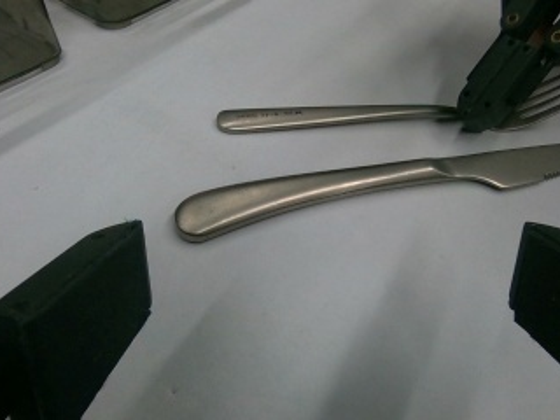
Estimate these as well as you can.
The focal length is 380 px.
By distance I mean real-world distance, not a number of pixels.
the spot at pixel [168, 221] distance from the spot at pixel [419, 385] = 4.0 inches
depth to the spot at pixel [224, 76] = 7.5 inches
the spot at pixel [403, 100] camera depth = 7.8 inches
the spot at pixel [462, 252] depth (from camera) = 5.7 inches
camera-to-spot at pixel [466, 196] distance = 6.4 inches
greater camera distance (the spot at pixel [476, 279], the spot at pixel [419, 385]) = the spot at pixel [476, 279]
